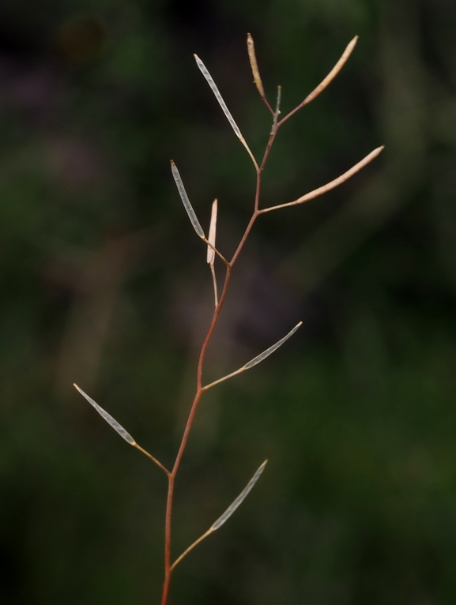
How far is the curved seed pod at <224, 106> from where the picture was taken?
about 12.1 centimeters
